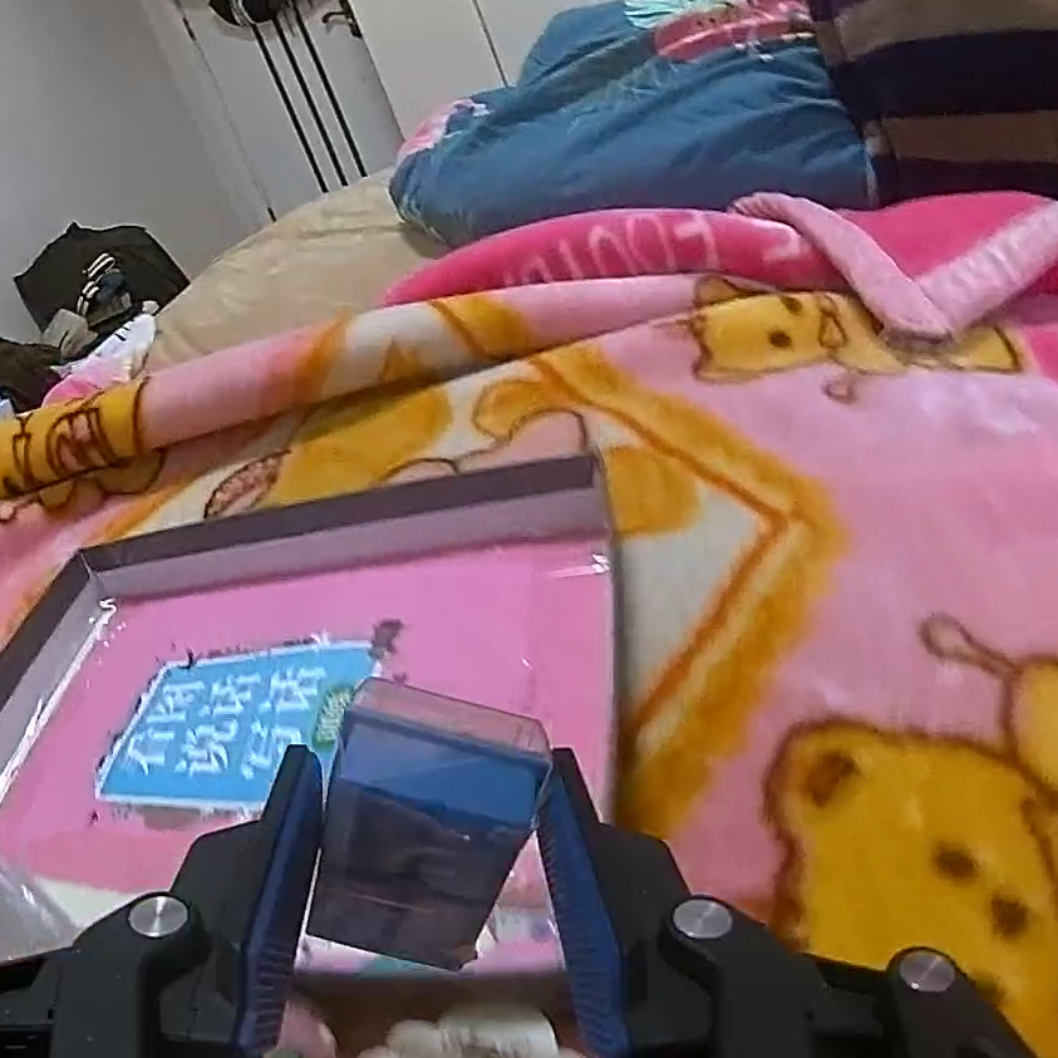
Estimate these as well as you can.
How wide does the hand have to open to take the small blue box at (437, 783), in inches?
1.1 inches
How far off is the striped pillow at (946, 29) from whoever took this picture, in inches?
13.0 inches
